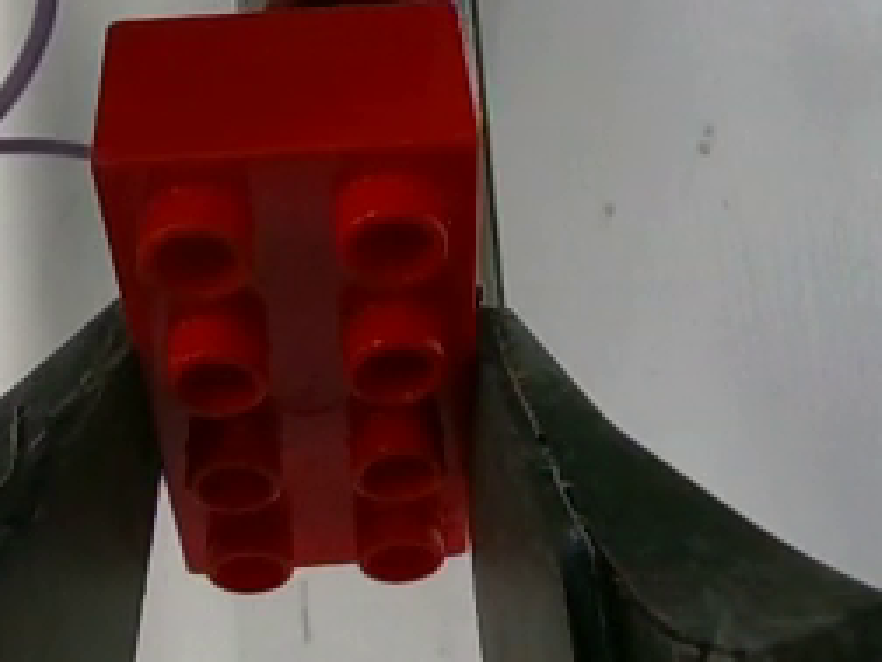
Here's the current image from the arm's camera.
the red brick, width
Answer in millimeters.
Approx. 31 millimetres.
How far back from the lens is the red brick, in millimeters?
Approx. 122 millimetres.
